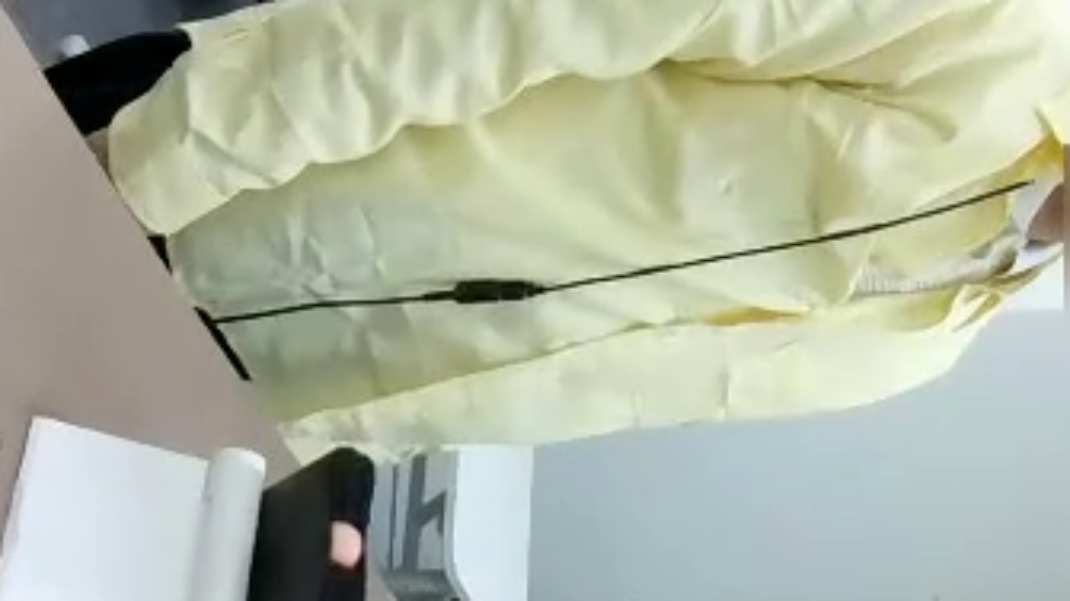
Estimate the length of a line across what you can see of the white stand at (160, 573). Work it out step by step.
True span ≈ 11.0 cm
Edge pixels: (4, 550), (247, 587)
Apparent span = √((247 − 4)² + (587 − 550)²) = 246 px
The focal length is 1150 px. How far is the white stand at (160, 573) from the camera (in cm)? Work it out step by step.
Depth = focal length × true span ÷ apparent span = 1150 × 11.0 ÷ 246 = 51.4 cm
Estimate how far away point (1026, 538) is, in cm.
384.2
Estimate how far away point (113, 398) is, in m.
0.579
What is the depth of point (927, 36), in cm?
70.6
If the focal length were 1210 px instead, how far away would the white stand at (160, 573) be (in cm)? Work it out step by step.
Depth = focal length × true span ÷ apparent span = 1210 × 11.0 ÷ 246 = 54.1 cm
